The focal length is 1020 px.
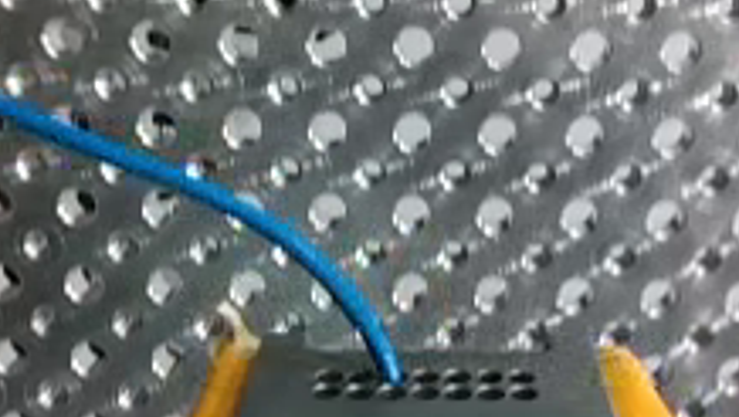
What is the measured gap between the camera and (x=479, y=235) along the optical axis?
24.2 centimetres

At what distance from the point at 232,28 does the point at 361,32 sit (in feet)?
0.096

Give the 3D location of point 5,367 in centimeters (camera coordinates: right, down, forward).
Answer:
(-9.2, 4.0, 26.2)

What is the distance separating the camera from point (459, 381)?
129 millimetres

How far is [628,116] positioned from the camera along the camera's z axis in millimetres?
232

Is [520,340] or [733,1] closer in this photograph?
[733,1]

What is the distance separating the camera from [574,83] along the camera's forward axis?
9.09 inches

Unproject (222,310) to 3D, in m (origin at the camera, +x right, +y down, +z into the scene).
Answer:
(-0.036, 0.025, 0.252)

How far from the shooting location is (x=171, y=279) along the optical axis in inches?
9.91

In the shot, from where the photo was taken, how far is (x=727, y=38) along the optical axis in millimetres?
226

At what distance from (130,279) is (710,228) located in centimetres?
14.0

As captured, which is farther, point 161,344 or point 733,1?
point 161,344

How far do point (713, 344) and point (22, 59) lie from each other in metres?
0.177

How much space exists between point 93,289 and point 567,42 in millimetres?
129

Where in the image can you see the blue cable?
[79,140]

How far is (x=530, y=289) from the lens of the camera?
0.245 metres

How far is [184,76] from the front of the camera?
9.35 inches

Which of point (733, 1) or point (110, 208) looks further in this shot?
point (110, 208)
